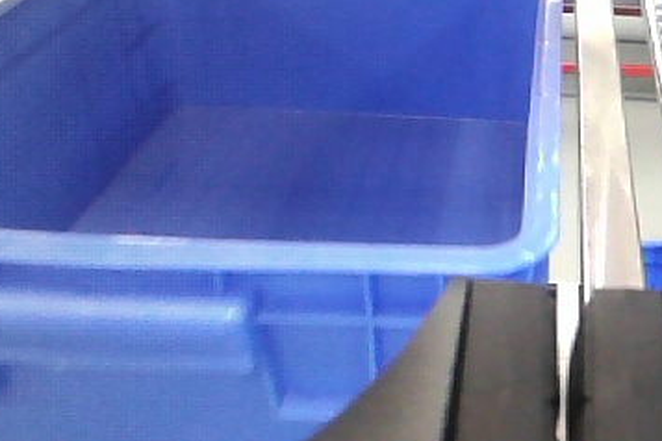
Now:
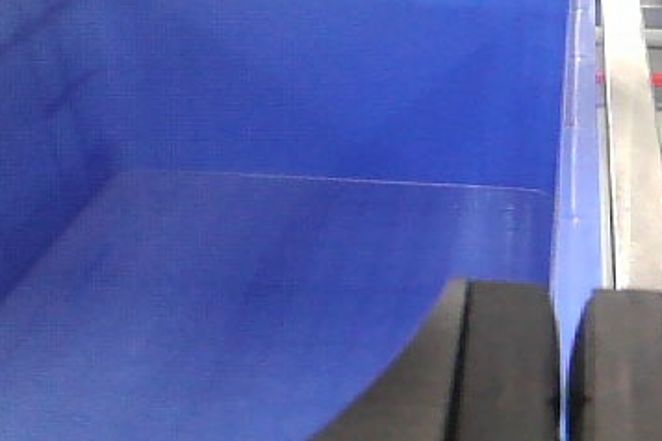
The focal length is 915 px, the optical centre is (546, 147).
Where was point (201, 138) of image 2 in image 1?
[243, 79]
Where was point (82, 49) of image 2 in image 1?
[151, 3]
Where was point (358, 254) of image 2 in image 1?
[375, 168]
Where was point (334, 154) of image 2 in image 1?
[353, 93]
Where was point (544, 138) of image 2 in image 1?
[524, 78]
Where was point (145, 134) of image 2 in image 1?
[198, 76]
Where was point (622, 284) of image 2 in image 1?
[585, 184]
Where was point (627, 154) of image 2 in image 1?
[594, 95]
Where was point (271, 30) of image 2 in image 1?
out of view
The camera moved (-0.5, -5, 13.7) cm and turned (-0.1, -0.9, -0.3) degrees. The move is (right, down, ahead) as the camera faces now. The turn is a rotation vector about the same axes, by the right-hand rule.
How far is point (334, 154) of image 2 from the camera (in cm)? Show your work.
In image 1: (353, 93)
Lens distortion: small
Corrected for the turn = (353, 93) rotated by (0.1, 0.9, 0.3) degrees = (368, 91)
Shift in y = 91 - 154 = -63 px
Pixels from centre = 91 - 147 = -56 px
Depth = (focal length × move down - pixels from centre × move ahead) / shift = (915 × (-5) - (-56) × 13.7) / (-63) = (-4575 - (-767.2)) / (-63) = -3807.8 / (-63) = 60.4 cm
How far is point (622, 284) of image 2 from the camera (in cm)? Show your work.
In image 1: (585, 184)
Lens distortion: small
Corrected for the turn = (585, 184) rotated by (0.1, 0.9, 0.3) degrees = (599, 183)
Shift in y = 183 - 284 = -101 px
Pixels from centre = 183 - 147 = 36 px
Depth = (focal length × move down - pixels from centre × move ahead) / shift = (915 × (-5) - 36 × 13.7) / (-101) = (-4575 - 493.2) / (-101) = -5068.2 / (-101) = 50.2 cm
